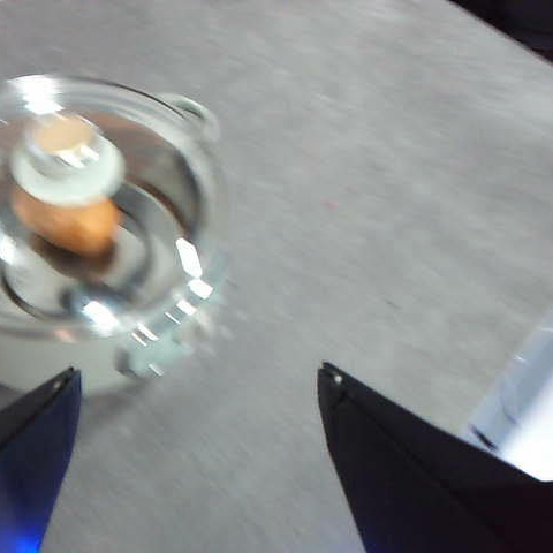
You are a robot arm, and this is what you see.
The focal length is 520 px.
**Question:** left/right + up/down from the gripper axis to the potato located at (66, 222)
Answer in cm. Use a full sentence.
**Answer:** Aligning the claw with the potato located at (66, 222) in the tool frame takes 10.9 centimetres to the left and 3.6 centimetres down.

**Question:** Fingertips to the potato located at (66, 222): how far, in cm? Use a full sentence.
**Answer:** Measured at the fingertips, my distance to the potato located at (66, 222) is 32.0 centimetres.

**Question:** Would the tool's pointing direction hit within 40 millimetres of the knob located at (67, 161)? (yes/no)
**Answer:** No.

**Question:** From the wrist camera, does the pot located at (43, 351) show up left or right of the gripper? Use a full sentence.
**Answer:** Relative to my fingers, the pot located at (43, 351) is on my left.

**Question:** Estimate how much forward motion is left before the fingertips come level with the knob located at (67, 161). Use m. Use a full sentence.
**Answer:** For the fingertips to be even with the knob located at (67, 161), the arm must advance 0.238 metres.

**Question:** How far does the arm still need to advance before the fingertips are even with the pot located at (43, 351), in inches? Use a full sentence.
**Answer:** The along-axis distance from the fingertips to the pot located at (43, 351) works out to 8.2 inches.

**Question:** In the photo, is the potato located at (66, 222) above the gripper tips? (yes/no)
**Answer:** Yes.

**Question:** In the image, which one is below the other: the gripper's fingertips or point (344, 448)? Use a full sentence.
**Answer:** Point (344, 448) appears below the gripper's fingertips in the image.

